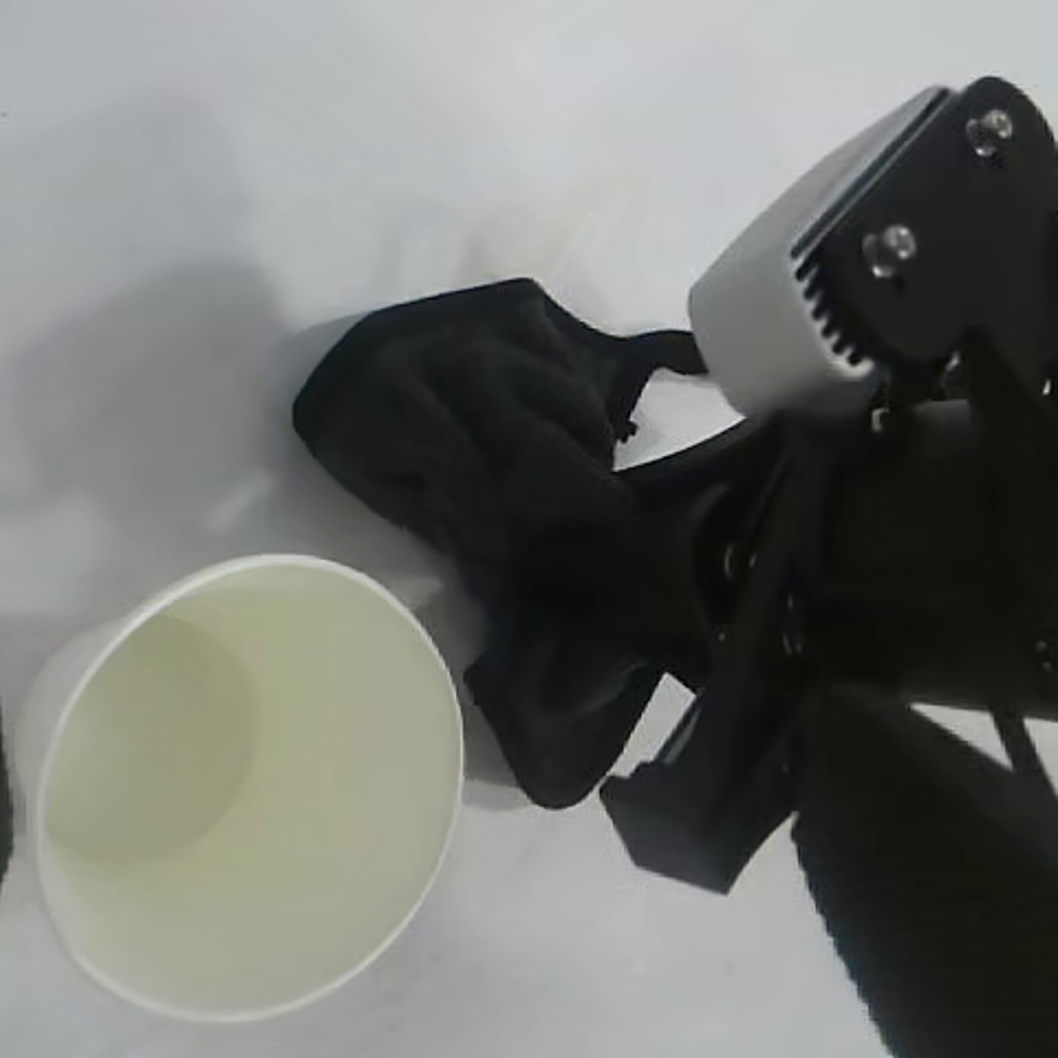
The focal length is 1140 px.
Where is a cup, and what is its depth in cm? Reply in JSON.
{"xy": [239, 754], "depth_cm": 25.0}
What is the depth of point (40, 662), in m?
0.23
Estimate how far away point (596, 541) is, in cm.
23.8
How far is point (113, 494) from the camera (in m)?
0.24
